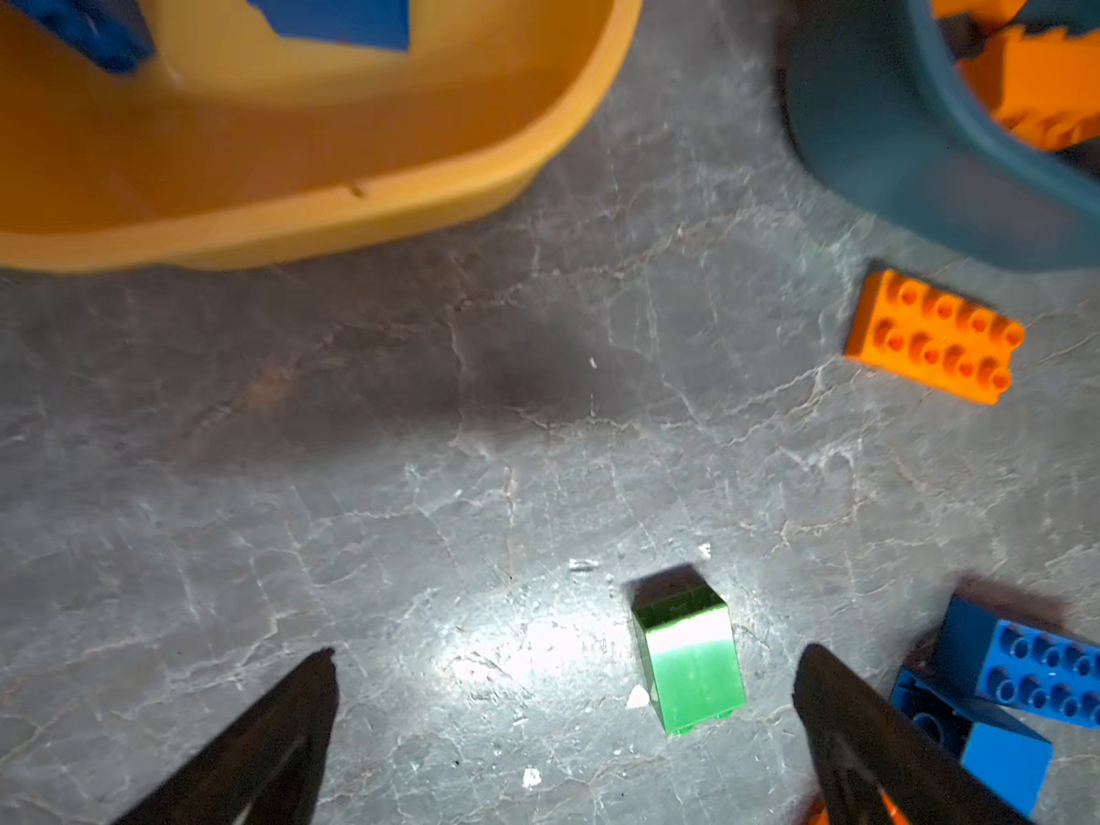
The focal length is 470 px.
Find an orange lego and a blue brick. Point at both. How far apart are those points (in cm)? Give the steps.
Orange lego: at (922, 333), depth ≈ 17.5 cm
Blue brick: at (1019, 665), depth ≈ 18.2 cm
Difference across the image ≈ 12.9 cm
Depth difference = 18.2 − 17.5 = 0.7 cm
Distance = √(difference across the image² + depth difference²) = √(12.9² + 0.7²) = 12.9 cm
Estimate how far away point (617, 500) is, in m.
0.172
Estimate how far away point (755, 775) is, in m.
0.191
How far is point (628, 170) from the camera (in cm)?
16.3
